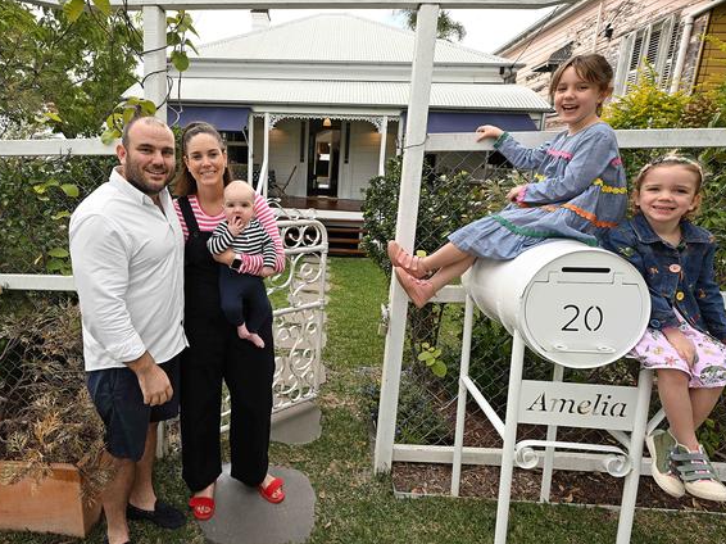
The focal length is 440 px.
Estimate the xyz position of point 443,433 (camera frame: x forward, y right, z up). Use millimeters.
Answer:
(2771, 500, -996)

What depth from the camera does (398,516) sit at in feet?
7.37

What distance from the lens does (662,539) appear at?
7.14 ft

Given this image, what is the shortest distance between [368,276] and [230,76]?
293 inches

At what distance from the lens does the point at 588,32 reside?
10579 mm

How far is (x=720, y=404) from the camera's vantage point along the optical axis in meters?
2.46

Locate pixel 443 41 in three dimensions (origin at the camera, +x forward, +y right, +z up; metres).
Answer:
(12.76, 2.35, 6.73)

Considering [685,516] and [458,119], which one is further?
[458,119]

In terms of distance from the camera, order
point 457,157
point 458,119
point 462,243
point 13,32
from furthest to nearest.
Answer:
point 458,119, point 457,157, point 13,32, point 462,243

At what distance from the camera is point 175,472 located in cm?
248

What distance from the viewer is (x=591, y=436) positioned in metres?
2.89

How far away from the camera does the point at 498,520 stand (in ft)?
5.67

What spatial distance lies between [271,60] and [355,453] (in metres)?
10.8

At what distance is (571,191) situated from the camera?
169 centimetres

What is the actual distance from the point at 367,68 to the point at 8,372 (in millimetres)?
10578

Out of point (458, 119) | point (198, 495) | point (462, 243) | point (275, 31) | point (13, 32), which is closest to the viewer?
point (462, 243)

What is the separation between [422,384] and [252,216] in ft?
5.49

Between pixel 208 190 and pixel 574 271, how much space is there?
1469 mm

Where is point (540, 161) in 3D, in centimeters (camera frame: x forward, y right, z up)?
(196, 80, 50)

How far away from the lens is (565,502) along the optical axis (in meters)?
2.40

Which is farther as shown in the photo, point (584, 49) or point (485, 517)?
point (584, 49)

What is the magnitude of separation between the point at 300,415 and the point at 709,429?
2.48 meters

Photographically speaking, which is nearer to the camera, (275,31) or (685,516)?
(685,516)
